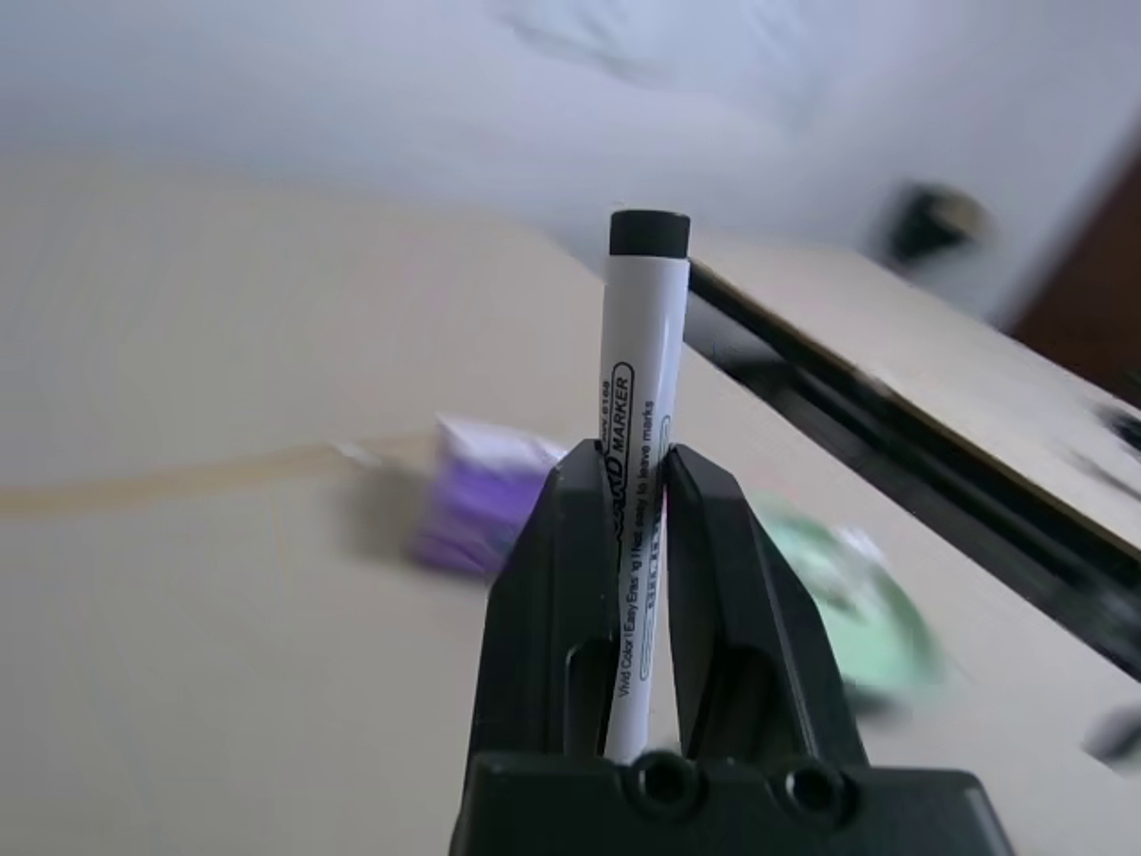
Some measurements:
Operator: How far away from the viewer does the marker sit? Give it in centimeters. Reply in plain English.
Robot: The marker appears at a camera distance of 11.5 cm.
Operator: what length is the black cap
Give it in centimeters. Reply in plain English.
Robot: Based on the photo, the length of the black cap is estimated at 1.3 cm.
